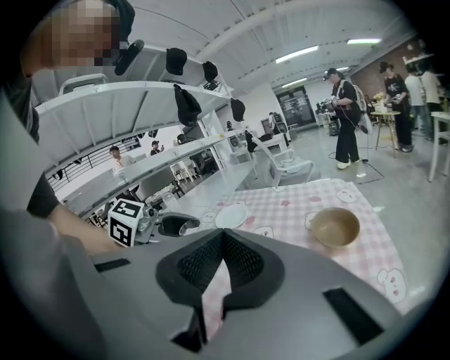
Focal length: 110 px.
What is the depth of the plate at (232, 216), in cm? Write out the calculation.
Actual size ≈ 15.4 cm
Edges: (215, 222), (248, 211)
Apparent size = √((248 - 215)² + (222 - 211)²) = 35 px
Depth = focal length · actual size / apparent size = 110 · 15.4 / 35 = 48.4 cm
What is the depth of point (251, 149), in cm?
121.8
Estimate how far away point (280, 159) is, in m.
1.26
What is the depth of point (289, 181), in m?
0.90
